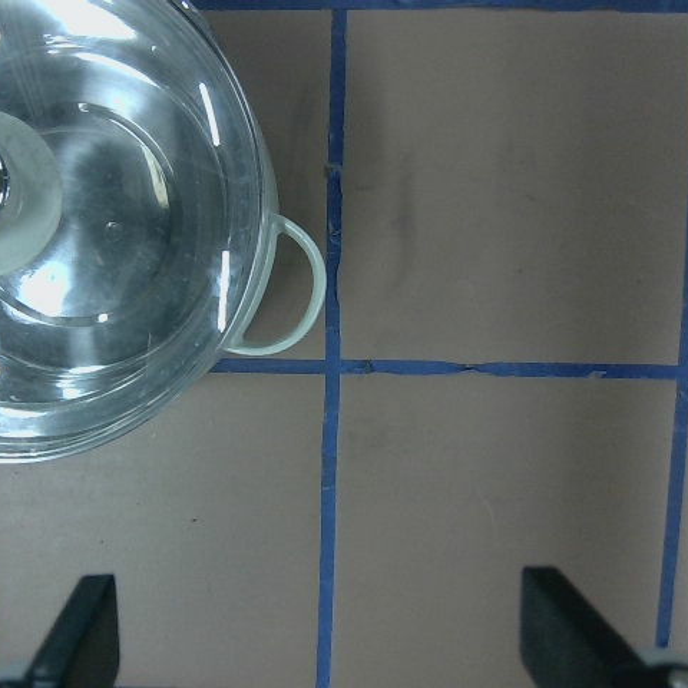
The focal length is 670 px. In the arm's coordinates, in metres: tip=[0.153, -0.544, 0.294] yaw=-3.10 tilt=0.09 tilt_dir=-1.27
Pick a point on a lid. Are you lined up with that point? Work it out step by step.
Lid: at (37, 201)
Going straight down, the gripper lands at: (294, 416)
Offset right in the image ≈ -0.106 m
Offset up in the image ≈ 0.116 m
Image right, in the arm's axes = (cos(yaw), sin(yaw)) = (cos(-3.10), sin(-3.10)) = (-0.999, -0.042)
Image up, in the arm's axes = (-sin(yaw), cos(yaw)) = (0.042, -0.999)
Move = offset right · image right + offset up · image up = -0.106 · (-0.999, -0.042) + 0.116 · (0.042, -0.999) = (0.111, -0.111) m
New position = tip + move = (0.153, -0.544) + (0.111, -0.111) = (0.264, -0.655) m
Distance to move = √(0.111² + (-0.111)²) = 0.157 m
Lined up (within 0.02 m)? 0.157 ≥ 0.02, so no
